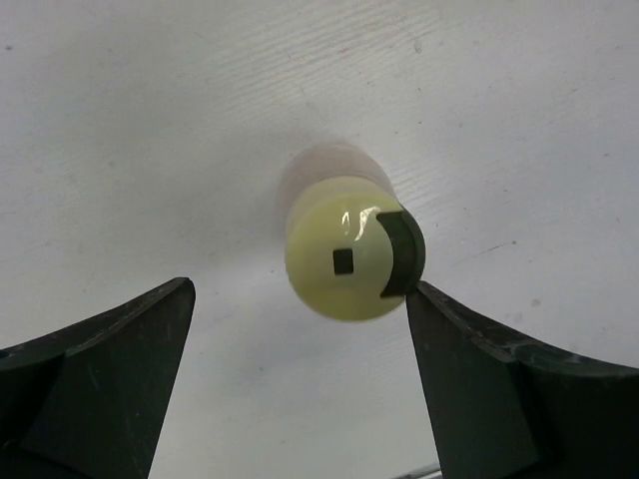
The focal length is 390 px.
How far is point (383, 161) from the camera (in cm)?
23.0
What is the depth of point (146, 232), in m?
0.236
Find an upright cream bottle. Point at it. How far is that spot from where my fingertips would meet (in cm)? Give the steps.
Where the fingertips would meet: at (297, 287), depth ≈ 14.9 cm
Upright cream bottle: at (344, 261), depth ≈ 14.3 cm
Ahead = object depth - fingertip depth = 14.3 - 14.9 = -0.6 cm
Right of the fingertips ≈ 1.7 cm
Down from the fingertips ≈ -1.0 cm
Distance = √(ahead² + right² + down²) = √((-0.6)² + 1.7² + (-1.0)²) = 2.1 cm
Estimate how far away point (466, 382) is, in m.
0.091
